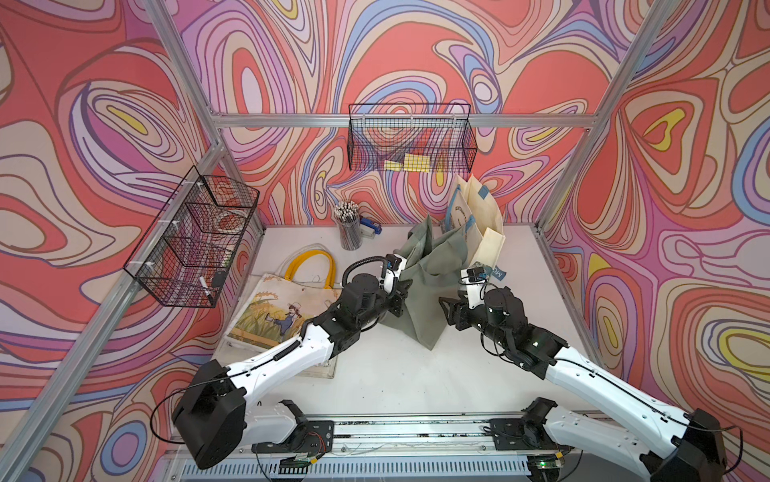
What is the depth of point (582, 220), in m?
1.017
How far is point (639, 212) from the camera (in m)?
0.780
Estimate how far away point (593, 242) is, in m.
0.956
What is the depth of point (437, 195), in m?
1.170
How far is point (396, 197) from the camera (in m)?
1.174
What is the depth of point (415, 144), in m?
0.998
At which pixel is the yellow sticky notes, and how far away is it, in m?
(411, 162), 0.934 m
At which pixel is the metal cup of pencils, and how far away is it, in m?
(347, 213), 1.014 m
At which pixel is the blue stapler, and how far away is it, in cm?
(376, 227), 118.9 cm
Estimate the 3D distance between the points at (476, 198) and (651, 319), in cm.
59.7
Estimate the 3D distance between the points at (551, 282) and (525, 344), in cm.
60.8
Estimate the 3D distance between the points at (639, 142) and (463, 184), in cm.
49.2
